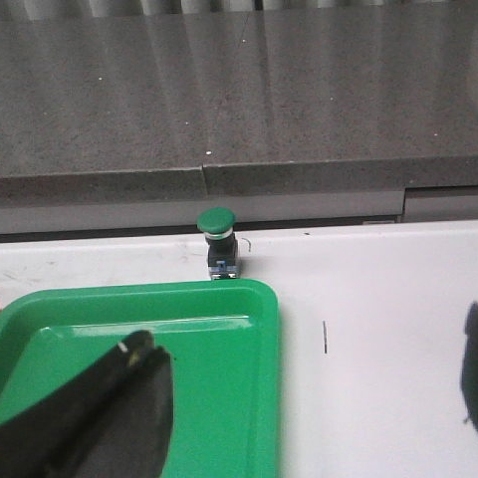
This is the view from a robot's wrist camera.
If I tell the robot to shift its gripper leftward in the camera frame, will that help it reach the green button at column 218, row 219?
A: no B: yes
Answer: B
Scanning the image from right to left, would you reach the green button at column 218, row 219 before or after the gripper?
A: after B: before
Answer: A
